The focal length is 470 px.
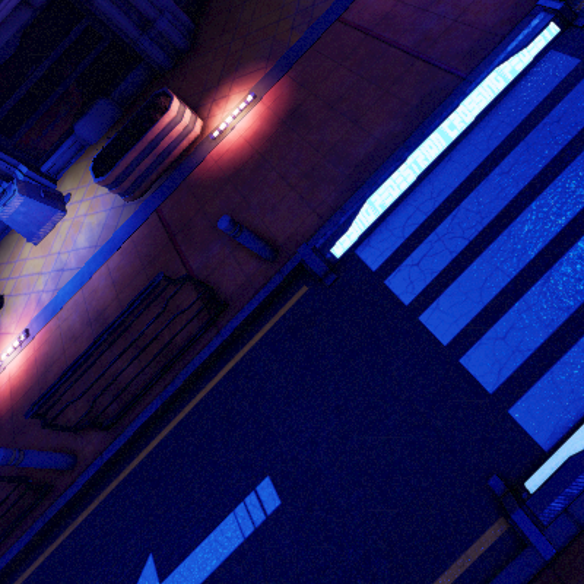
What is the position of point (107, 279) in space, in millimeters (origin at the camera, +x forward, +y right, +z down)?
(9267, -3390, -300)

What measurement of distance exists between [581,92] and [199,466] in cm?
679

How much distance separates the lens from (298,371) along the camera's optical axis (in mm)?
6178

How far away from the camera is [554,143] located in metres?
5.12

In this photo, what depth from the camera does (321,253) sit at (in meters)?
6.39

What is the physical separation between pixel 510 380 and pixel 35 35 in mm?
11696

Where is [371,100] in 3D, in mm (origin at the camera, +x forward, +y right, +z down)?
(6920, 1261, -3017)

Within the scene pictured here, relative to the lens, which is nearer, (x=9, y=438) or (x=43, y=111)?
(x=9, y=438)

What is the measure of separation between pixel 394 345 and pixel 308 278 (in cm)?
171

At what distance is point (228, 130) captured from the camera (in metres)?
8.84

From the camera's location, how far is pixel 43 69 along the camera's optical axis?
10.8 m

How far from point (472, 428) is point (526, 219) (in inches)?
93.5

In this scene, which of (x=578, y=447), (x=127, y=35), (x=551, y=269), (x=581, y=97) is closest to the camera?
(x=578, y=447)

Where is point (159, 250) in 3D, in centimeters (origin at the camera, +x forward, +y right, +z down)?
(865, -230, -80)

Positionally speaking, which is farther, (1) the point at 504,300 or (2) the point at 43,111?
(2) the point at 43,111

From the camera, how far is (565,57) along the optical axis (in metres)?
5.40

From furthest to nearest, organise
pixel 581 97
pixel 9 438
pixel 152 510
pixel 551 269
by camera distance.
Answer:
pixel 9 438
pixel 152 510
pixel 581 97
pixel 551 269

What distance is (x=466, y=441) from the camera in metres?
4.67

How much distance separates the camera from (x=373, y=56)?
7.28 m

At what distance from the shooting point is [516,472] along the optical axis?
432 centimetres

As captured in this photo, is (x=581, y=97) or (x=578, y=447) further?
(x=581, y=97)

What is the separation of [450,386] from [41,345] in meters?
7.94

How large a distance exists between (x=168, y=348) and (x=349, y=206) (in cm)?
351
